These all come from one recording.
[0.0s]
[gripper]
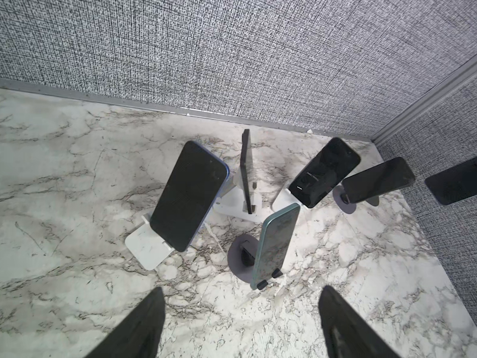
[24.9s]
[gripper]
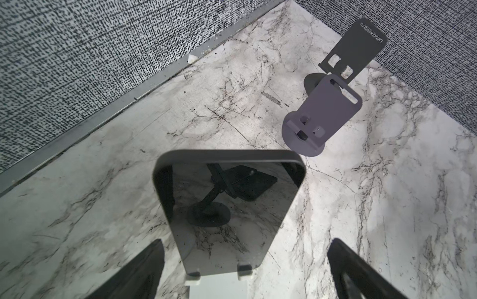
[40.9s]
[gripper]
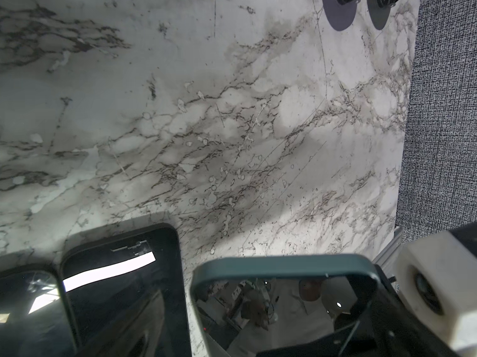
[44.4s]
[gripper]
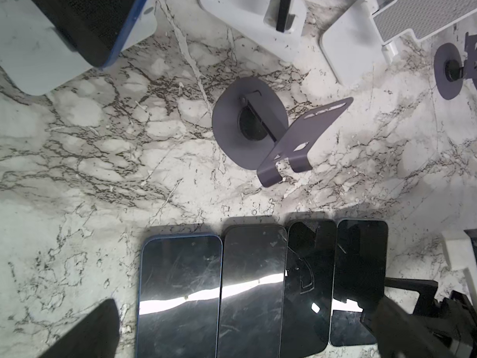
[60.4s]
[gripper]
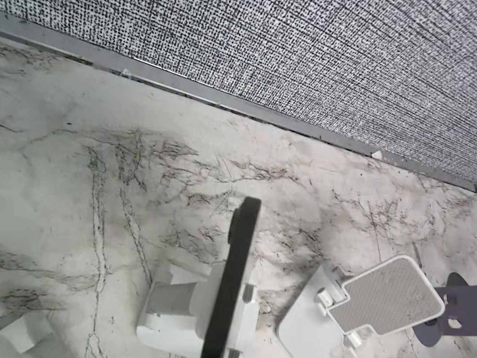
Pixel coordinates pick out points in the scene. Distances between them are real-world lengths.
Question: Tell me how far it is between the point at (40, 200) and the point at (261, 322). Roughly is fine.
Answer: 23 centimeters

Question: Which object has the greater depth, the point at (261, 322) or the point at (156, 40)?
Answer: the point at (156, 40)

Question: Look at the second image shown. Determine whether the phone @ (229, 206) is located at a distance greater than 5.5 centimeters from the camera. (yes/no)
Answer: yes

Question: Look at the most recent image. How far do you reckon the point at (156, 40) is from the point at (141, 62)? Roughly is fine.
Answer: 3 centimeters

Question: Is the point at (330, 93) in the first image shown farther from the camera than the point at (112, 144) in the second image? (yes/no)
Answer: yes

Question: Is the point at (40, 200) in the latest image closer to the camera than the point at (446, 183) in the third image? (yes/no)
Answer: yes

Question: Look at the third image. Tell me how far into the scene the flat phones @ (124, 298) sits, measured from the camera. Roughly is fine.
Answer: 17 centimeters

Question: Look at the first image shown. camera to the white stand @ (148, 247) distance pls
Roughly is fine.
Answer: 33 centimeters

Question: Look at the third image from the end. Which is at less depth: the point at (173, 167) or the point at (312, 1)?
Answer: the point at (173, 167)

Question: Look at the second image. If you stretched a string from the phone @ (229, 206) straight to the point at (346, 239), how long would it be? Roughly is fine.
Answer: 24 centimeters

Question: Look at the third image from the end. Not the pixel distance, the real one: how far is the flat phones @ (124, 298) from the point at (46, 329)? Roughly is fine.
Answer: 4 centimeters

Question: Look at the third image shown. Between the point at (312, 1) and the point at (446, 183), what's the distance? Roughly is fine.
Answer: 54 centimeters

